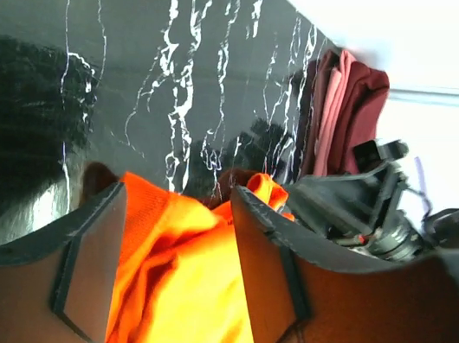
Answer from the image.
What is the depth gap between the gripper fingertips and the cloth seen at (340, 74), along the approach direction only?
1. 10.8 in 2. 5.4 in
1
teleop check: sideways distance from claw to the cloth seen at (340, 74)?
1. left 8.0 in 2. right 8.0 in
2
